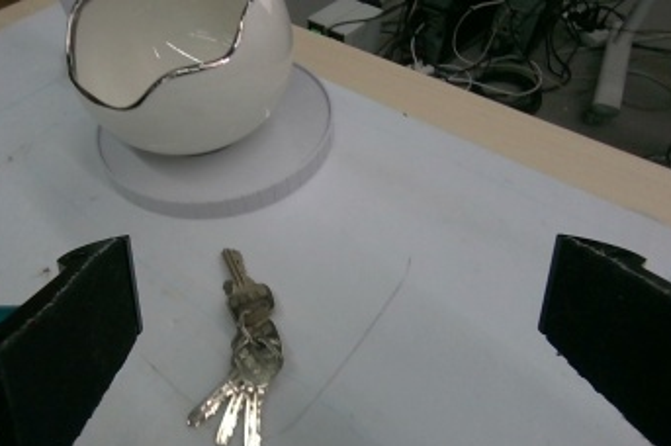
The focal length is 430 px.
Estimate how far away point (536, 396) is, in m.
0.190
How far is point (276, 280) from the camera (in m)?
0.234
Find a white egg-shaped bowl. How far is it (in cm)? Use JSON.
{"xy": [202, 100], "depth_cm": 21.7}
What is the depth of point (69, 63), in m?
0.244
